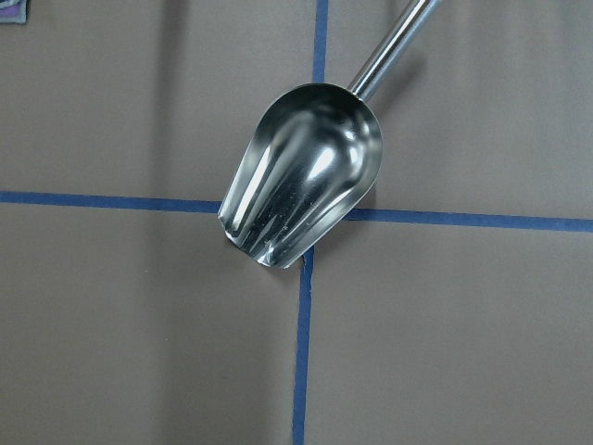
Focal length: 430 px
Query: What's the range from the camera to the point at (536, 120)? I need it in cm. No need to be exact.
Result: 35
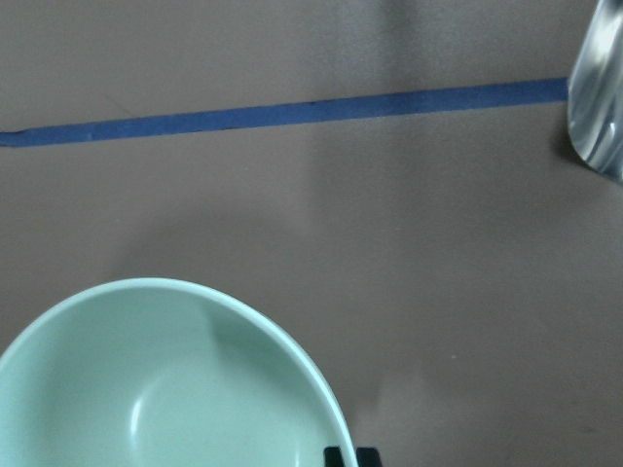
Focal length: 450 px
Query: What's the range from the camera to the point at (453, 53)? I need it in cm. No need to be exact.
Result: 20
